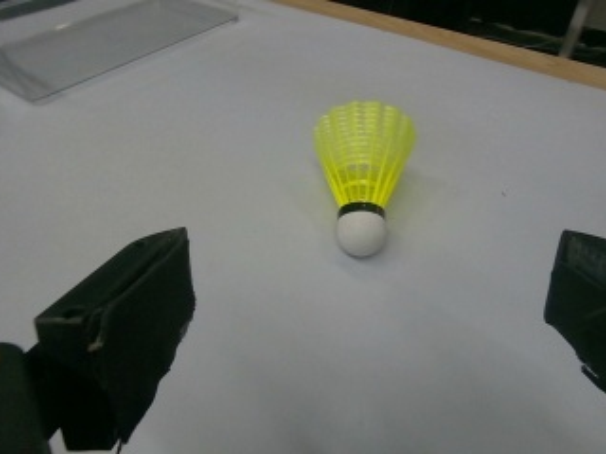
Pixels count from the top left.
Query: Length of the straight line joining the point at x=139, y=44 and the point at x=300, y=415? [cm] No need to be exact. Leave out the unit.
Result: 43
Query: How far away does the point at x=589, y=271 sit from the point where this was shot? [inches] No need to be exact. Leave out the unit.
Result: 3
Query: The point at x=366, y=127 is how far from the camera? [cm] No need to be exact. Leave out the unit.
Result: 23
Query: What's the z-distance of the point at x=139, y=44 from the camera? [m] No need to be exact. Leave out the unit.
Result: 0.45
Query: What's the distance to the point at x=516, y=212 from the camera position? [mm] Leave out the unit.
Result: 246
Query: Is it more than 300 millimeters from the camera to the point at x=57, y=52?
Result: yes
